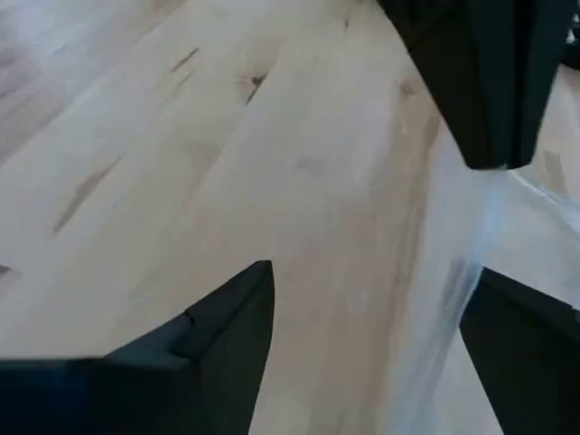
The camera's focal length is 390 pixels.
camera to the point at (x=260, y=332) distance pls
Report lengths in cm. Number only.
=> 9
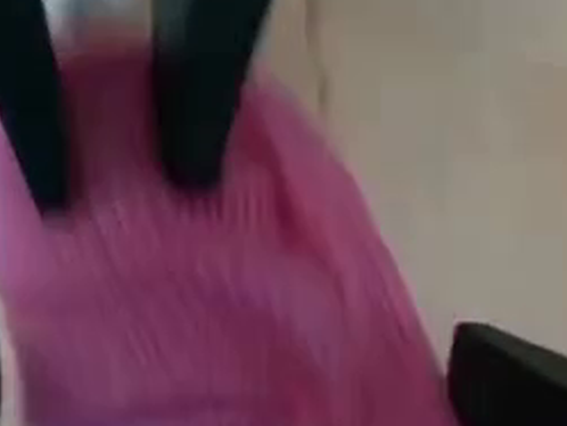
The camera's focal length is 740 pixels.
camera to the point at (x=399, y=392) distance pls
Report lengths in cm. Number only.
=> 12
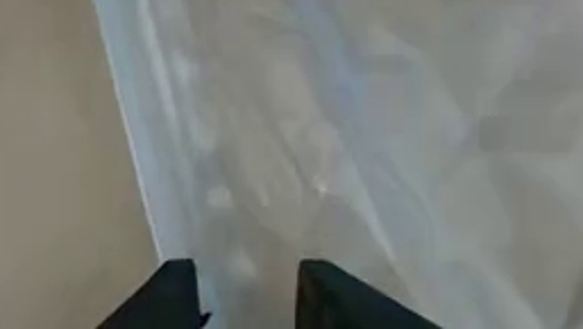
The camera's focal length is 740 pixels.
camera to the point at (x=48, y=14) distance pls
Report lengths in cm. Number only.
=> 13
